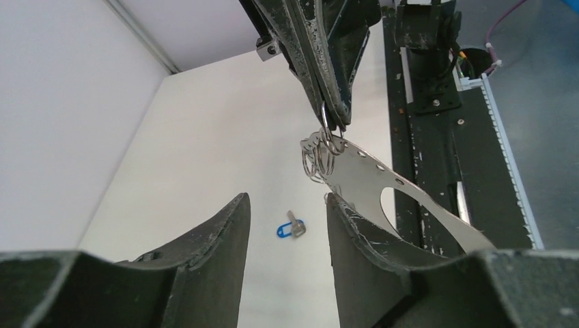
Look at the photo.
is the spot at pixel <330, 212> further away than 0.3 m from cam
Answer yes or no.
no
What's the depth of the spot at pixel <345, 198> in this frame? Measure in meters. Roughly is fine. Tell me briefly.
Estimated at 0.14 m.
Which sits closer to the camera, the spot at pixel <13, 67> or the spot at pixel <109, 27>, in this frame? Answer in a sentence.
The spot at pixel <13, 67> is nearer.
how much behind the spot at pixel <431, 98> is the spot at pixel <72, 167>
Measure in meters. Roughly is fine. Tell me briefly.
Something like 0.19 m.
